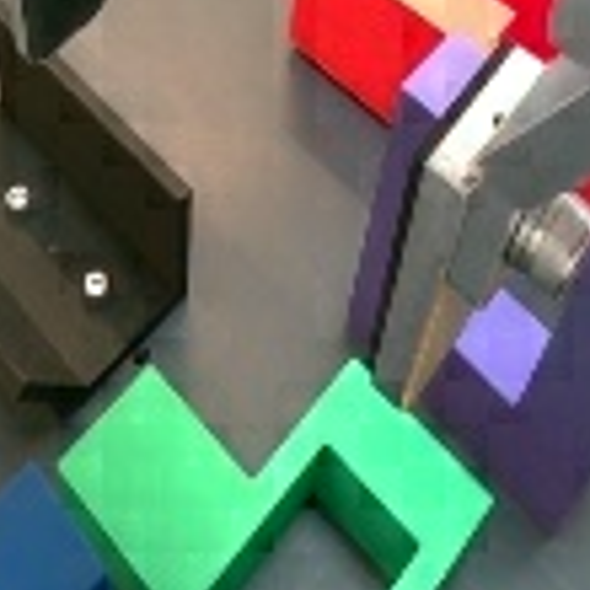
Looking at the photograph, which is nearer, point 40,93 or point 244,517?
point 244,517

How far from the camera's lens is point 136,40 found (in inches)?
16.54

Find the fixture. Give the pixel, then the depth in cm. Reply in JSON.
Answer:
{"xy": [29, 233], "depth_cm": 34.8}

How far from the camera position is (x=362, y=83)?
0.41 meters

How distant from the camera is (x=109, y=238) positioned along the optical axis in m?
0.35

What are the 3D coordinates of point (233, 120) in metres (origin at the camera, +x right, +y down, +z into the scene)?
(-0.030, -0.062, 0.402)

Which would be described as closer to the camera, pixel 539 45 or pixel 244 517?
pixel 244 517

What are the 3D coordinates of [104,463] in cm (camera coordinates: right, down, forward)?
(-6.5, 4.3, 27.8)

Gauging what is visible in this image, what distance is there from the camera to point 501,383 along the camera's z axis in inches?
12.12

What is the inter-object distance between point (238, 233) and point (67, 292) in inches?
3.10

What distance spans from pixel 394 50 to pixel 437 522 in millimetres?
170

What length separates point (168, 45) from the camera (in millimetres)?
420

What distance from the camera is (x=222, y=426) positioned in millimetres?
325

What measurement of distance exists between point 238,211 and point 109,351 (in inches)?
3.24

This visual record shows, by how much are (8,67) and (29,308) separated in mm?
88

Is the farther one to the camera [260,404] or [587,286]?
[260,404]

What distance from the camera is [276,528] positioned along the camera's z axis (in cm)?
29.6

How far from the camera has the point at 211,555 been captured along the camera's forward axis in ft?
0.88
